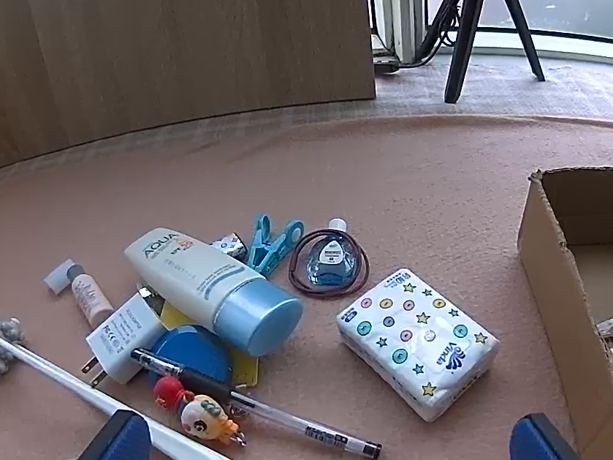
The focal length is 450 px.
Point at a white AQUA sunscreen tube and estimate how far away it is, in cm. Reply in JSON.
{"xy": [230, 299], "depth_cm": 22.6}
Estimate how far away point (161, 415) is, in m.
0.229
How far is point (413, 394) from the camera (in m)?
0.199
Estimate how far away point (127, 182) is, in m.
0.382
